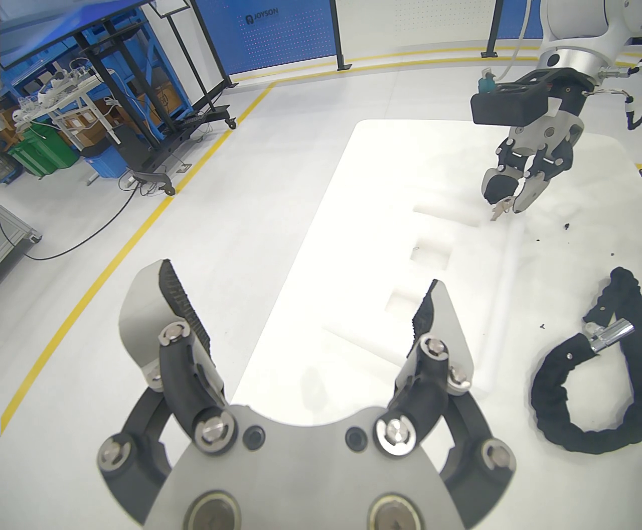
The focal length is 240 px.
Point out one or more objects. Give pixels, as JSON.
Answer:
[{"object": "black-sleeved chain", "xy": [547, 402]}]

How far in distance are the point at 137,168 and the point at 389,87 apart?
227.9cm

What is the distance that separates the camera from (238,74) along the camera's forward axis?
3.13 metres

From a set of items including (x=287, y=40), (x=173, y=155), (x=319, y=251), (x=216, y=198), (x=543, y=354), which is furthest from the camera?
(x=287, y=40)

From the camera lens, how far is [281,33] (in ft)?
8.37

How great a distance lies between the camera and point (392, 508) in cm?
4.7

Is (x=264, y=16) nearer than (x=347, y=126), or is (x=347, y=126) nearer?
(x=347, y=126)

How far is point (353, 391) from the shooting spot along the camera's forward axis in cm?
27.7

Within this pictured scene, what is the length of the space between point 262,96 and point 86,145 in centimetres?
192.2

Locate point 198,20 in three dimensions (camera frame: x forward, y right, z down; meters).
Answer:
(2.636, -1.304, -2.980)

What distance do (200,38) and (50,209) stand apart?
2621 mm

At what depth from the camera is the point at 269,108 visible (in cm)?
241.9

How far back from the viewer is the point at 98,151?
7.121ft

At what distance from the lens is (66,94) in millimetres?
1707

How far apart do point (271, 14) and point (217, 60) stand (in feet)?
3.24

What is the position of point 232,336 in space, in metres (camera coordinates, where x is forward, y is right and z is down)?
(1.013, -0.317, 0.280)

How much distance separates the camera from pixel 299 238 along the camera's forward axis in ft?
4.13

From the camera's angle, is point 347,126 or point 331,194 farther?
point 347,126
